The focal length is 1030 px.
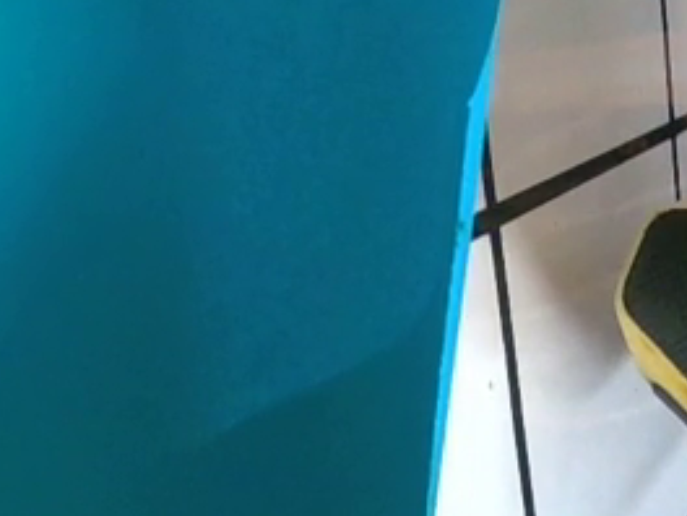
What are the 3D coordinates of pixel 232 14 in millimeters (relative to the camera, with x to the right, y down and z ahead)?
(-10, -21, 94)

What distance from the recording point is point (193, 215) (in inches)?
3.70

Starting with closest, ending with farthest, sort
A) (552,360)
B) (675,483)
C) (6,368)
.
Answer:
(6,368) → (552,360) → (675,483)

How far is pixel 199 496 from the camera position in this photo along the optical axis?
0.309 ft

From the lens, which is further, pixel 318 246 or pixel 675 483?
pixel 675 483

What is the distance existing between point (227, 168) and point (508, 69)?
91mm

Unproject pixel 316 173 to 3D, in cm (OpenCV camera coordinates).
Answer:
(-0.2, -0.8, 9.9)

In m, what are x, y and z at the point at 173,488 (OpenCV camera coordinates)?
(-0.015, 0.021, 0.093)

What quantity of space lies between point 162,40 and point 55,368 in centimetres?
3.0

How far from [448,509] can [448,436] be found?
0.011m

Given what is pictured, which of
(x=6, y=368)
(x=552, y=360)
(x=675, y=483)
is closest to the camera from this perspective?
(x=6, y=368)

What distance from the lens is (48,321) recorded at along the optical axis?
0.087 m

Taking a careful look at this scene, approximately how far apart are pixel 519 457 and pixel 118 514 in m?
0.100

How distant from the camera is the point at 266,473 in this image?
9.8 centimetres

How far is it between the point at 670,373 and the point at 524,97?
2.17 inches

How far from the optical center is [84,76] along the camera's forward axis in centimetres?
8.9

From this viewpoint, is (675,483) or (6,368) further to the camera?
(675,483)

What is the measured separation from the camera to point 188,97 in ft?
0.307

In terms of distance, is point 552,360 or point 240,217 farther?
point 552,360

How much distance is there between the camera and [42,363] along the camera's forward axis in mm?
87

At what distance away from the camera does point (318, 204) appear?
0.099 m

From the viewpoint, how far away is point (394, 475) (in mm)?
103
